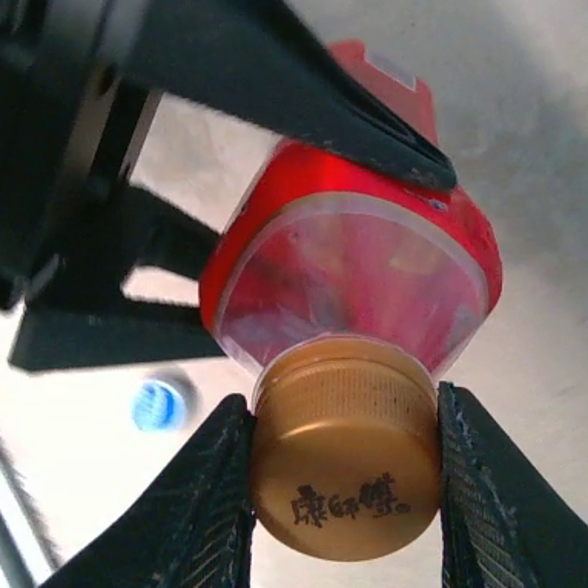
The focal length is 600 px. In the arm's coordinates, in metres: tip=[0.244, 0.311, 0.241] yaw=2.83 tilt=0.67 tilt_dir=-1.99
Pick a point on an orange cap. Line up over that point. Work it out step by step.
Orange cap: pixel (343, 490)
Spot straight below the gripper: (348, 422)
Gap right in the image ≈ -0.002 m
Gap up in the image ≈ -0.008 m
Image right, in the arm's axes = (cos(yaw), sin(yaw)) = (cos(2.83), sin(2.83)) = (-0.952, 0.307)
Image up, in the arm's axes = (-sin(yaw), cos(yaw)) = (-0.307, -0.952)
Move = gap right × image right + gap up × image up = -0.002 × (-0.952, 0.307) + (-0.008) × (-0.307, -0.952) = (0.004, 0.007) m
Target = tip + move = (0.244, 0.311) + (0.004, 0.007) = (0.248, 0.318) m
Distance to move = √(0.004² + 0.007²) = 0.008 m
Lined up already (within 0.02 m)? 0.008 < 0.02, so yes
